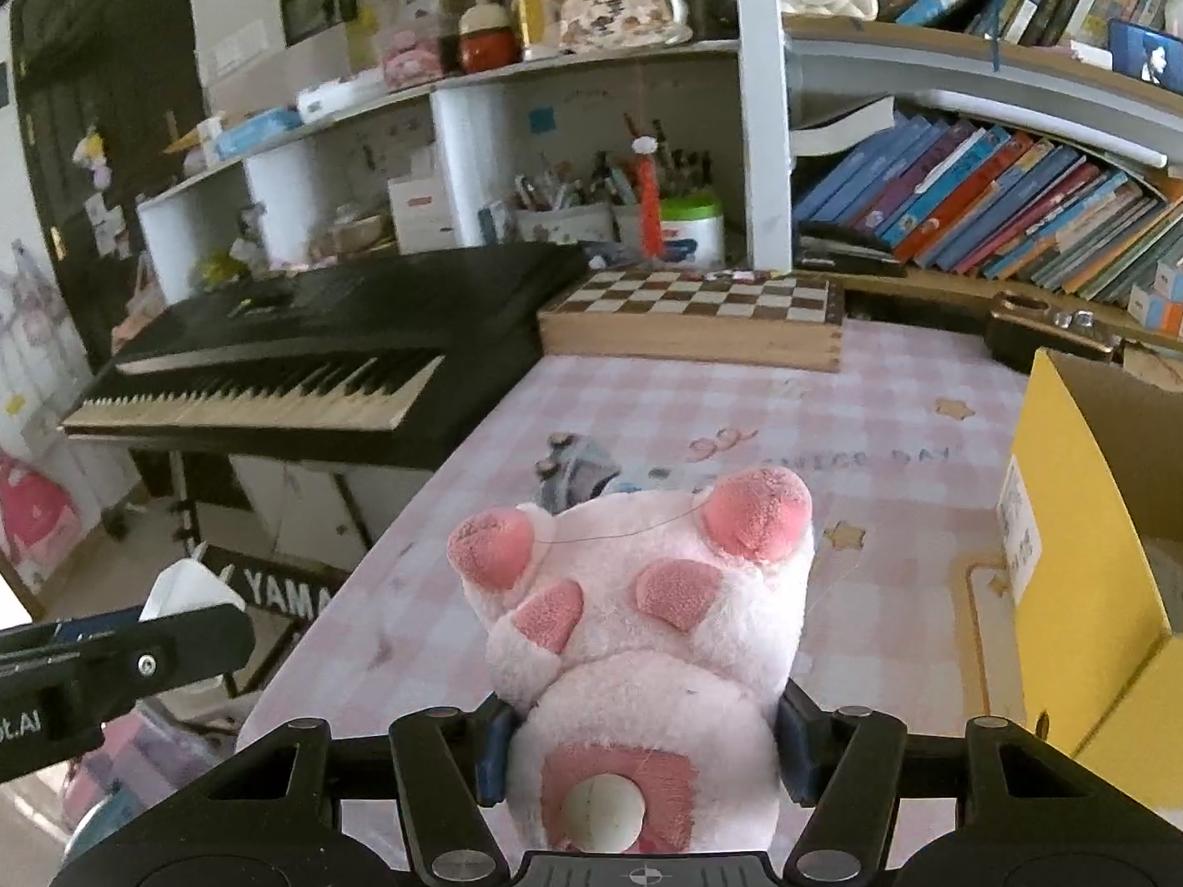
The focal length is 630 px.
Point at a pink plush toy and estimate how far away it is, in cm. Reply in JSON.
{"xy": [647, 625], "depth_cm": 10.8}
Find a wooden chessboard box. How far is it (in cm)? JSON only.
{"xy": [697, 316], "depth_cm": 52.7}
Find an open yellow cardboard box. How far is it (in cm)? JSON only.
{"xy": [1089, 575], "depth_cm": 20.7}
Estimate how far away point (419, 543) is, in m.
0.390
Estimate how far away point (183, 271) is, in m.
0.961
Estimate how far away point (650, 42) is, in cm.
47.7
